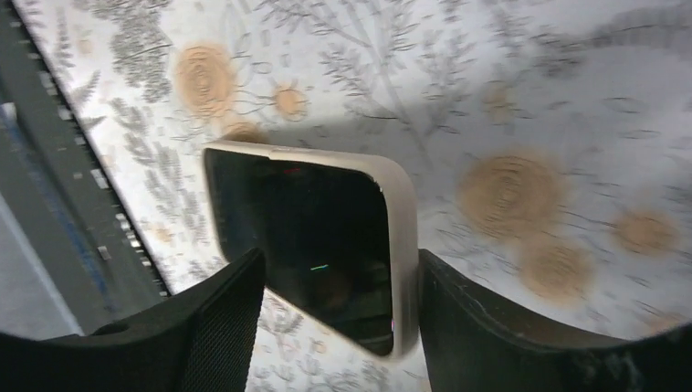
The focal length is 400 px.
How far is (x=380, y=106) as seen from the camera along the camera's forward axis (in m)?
0.192

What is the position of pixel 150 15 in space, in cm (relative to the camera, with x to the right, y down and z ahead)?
(-11.1, -10.2, 22.3)

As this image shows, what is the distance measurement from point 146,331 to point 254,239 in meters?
0.124

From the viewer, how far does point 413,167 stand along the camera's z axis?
0.195 metres

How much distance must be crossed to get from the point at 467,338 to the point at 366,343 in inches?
2.70

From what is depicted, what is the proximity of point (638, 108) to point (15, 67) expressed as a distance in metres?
0.369

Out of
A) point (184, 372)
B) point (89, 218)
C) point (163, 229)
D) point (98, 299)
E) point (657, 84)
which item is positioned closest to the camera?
point (184, 372)

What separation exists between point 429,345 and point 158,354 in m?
0.084

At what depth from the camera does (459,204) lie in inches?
7.54

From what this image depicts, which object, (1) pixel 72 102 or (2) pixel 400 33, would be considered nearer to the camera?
(2) pixel 400 33

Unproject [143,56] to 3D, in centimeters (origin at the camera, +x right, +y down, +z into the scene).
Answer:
(-11.9, -8.2, 23.2)

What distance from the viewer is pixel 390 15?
17.9 cm

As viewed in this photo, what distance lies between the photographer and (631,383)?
42 millimetres

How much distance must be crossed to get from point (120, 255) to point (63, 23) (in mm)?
159

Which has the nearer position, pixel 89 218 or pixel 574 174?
pixel 574 174

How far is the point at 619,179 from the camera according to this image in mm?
165

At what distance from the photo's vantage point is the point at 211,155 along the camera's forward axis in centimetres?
20.9

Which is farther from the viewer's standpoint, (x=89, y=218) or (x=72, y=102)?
(x=89, y=218)

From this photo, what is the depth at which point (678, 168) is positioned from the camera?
0.157 metres

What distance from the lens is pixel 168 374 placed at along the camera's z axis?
67 mm

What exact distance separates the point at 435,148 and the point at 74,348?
0.548ft

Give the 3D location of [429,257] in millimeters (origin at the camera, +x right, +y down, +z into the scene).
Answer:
(27, 20, 130)

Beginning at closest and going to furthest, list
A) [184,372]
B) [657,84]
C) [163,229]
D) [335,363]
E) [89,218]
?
1. [184,372]
2. [657,84]
3. [335,363]
4. [163,229]
5. [89,218]
